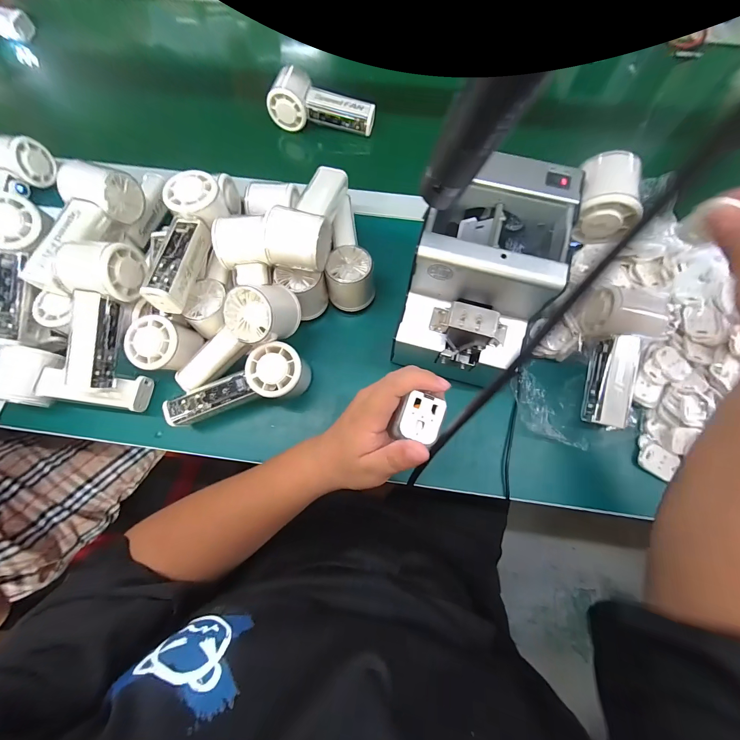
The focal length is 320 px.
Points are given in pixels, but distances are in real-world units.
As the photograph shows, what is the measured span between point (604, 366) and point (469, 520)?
0.25 m

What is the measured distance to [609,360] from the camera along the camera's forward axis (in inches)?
13.85

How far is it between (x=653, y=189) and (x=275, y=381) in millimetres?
462

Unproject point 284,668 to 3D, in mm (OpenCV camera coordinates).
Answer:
(-49, 171, 184)

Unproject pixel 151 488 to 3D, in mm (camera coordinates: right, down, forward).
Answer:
(-436, 238, 640)

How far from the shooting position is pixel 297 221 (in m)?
0.31

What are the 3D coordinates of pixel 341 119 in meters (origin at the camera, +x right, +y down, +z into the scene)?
(-0.043, -0.373, 0.478)

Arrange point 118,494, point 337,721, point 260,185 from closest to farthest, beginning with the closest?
point 337,721 < point 260,185 < point 118,494

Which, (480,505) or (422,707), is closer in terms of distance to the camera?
(422,707)

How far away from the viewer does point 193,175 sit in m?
0.34

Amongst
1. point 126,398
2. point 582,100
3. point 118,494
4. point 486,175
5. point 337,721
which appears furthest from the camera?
point 582,100

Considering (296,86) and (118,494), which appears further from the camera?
(118,494)

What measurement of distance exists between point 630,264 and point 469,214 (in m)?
0.26

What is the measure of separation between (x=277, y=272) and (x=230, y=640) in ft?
1.05

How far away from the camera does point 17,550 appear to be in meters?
0.47

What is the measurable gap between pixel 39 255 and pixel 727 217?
1.967ft

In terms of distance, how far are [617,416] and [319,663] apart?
0.36 metres

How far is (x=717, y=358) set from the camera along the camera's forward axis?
35.4cm

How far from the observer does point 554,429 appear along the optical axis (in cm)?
35.9

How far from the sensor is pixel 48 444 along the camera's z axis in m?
0.55

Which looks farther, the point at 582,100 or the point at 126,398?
the point at 582,100

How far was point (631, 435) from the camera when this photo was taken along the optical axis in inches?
14.46

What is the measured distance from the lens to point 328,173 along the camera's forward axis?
383 millimetres
